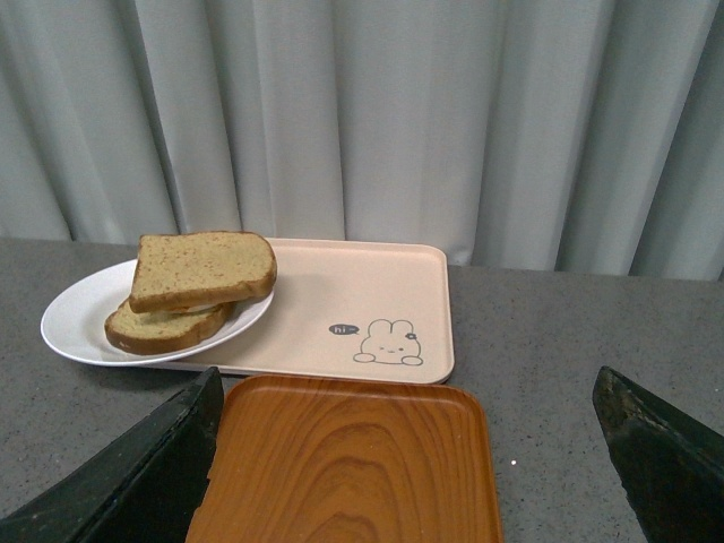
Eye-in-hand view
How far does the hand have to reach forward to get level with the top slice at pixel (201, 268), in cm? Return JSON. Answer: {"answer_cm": 32.4}
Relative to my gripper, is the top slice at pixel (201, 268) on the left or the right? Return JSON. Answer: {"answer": "left"}
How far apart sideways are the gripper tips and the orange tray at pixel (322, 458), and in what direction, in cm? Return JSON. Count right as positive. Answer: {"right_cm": -4.0}
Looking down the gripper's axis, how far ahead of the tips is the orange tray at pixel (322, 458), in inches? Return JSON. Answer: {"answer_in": 6.2}
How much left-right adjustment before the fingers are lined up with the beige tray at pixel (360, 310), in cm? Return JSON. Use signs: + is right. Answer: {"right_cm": -1.2}
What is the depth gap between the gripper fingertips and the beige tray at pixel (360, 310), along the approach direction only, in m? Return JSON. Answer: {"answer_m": 0.359}
